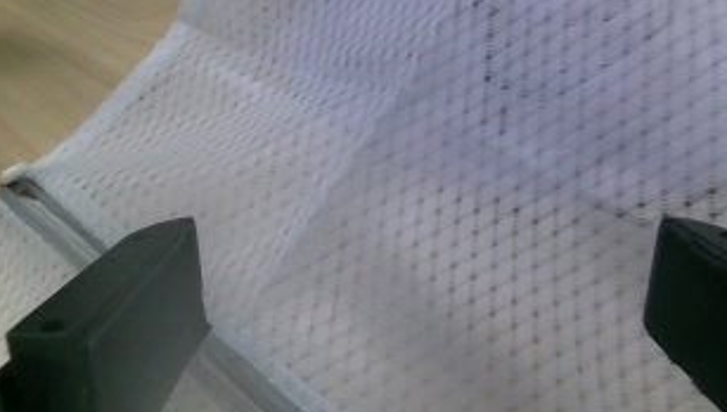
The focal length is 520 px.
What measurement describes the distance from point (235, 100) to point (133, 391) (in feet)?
0.529

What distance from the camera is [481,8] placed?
0.567ft

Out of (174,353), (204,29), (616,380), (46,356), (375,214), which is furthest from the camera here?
(204,29)

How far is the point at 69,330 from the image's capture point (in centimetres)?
6.2

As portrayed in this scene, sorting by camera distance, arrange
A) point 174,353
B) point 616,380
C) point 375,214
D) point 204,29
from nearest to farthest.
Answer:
1. point 174,353
2. point 616,380
3. point 375,214
4. point 204,29

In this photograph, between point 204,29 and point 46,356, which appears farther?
point 204,29

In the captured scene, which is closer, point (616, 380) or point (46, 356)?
point (46, 356)

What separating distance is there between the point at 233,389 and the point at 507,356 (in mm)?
80

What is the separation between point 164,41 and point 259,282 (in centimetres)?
14.1

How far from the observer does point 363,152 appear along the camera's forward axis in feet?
0.575

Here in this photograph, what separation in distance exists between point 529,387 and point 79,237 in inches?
6.84

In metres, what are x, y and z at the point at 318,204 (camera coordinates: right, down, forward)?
(-0.015, 0.000, 0.171)

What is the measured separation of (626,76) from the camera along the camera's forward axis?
0.149 meters

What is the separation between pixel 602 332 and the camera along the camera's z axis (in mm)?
134

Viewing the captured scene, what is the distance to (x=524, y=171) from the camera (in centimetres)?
15.6

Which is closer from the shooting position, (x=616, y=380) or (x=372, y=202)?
(x=616, y=380)

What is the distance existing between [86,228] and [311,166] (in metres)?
0.098

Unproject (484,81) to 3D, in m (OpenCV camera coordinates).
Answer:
(0.039, -0.040, 0.166)

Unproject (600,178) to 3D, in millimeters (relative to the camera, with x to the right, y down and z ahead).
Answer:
(70, -8, 149)

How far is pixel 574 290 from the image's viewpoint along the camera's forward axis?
0.140 metres

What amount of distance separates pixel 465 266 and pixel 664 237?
0.221 feet

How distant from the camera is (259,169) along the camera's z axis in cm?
18.7

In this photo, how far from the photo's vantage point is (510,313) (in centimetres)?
14.0
